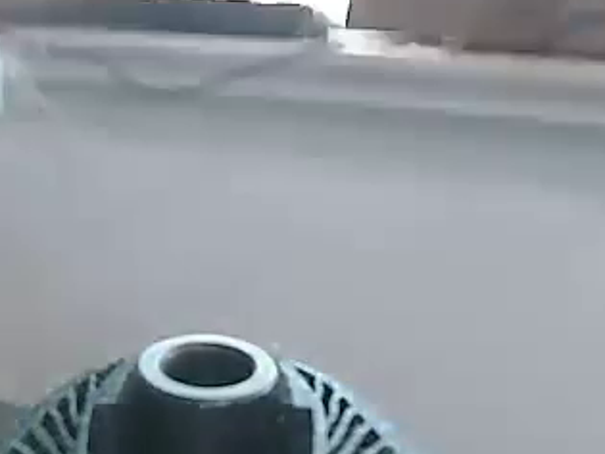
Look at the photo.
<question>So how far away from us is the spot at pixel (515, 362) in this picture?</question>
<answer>0.459 metres.</answer>
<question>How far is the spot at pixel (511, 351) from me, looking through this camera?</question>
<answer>0.458 metres.</answer>
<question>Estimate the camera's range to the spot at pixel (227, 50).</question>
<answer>0.364 metres.</answer>
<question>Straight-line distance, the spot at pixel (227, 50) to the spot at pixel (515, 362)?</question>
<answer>0.224 metres.</answer>
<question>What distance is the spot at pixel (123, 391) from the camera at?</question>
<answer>0.116 metres.</answer>
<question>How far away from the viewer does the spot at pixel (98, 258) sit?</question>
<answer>0.542 metres.</answer>
